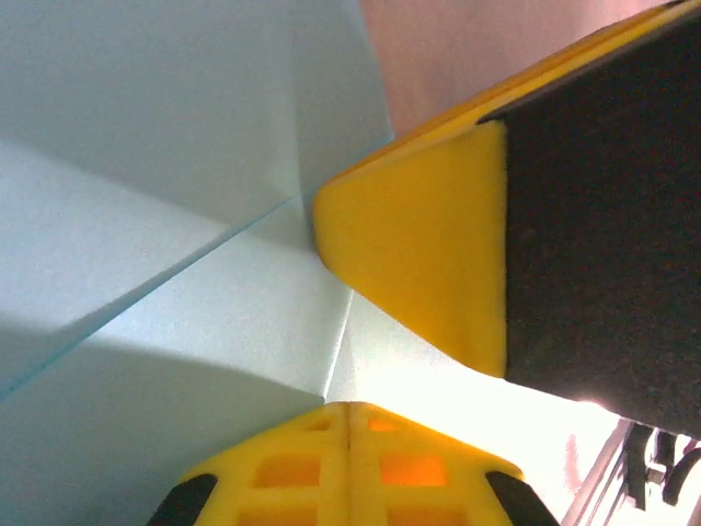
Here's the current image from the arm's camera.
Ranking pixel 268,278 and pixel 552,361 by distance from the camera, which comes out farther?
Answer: pixel 268,278
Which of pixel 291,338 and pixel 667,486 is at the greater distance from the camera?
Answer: pixel 667,486
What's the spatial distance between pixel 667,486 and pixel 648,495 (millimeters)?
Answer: 29 mm
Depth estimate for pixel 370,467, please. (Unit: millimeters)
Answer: 65 mm
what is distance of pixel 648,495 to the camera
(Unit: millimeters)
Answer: 295 mm
